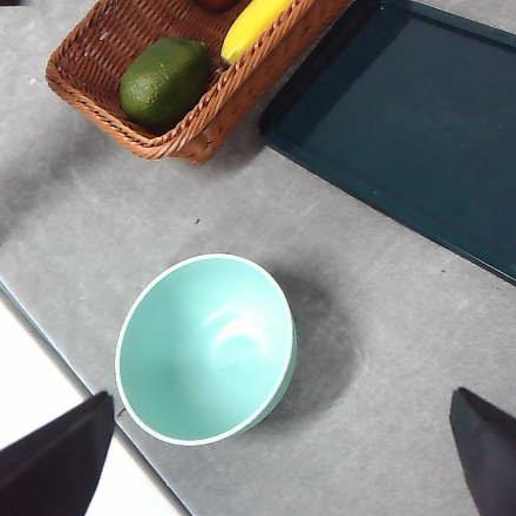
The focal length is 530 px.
<question>I need to know whether the teal bowl near column 205, row 347 is less than 360 mm from the hand's fingertips.</question>
<answer>yep</answer>
